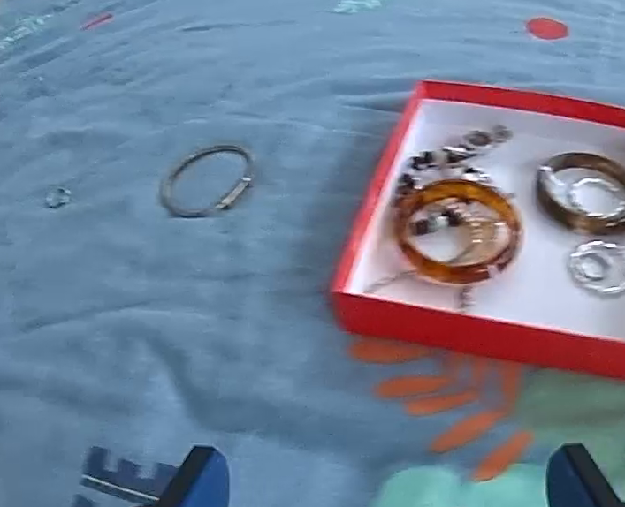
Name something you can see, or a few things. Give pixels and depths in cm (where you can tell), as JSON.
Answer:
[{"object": "red box", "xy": [520, 343], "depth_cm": 24.8}, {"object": "thin metal bangle", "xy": [209, 182]}, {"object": "dark brown bangle", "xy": [589, 192]}, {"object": "printed bedspread", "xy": [262, 5], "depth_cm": 57.2}, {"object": "small silver ring", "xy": [58, 195]}, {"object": "amber bangle", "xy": [460, 235]}]

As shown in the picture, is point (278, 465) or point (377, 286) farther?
point (377, 286)

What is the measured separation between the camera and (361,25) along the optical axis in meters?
0.513

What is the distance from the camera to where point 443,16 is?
51.3cm

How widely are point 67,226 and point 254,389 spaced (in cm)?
22.1

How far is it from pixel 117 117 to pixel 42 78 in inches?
7.48

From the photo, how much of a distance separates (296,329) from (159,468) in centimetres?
10.8

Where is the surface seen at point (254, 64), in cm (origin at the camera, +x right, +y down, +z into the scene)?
(-5.8, -17.7, 48.5)

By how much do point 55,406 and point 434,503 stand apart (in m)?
0.230

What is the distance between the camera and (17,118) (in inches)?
20.40

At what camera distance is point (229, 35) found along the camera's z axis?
530 millimetres

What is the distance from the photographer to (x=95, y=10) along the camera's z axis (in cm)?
67.3

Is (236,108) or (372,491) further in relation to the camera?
(236,108)

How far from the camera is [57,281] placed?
1.199 ft

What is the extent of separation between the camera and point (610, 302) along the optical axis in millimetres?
277

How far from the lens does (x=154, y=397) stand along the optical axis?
0.960 feet

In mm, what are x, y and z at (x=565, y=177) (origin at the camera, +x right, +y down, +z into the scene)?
(173, -56, 346)

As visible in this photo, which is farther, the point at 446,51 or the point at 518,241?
the point at 446,51
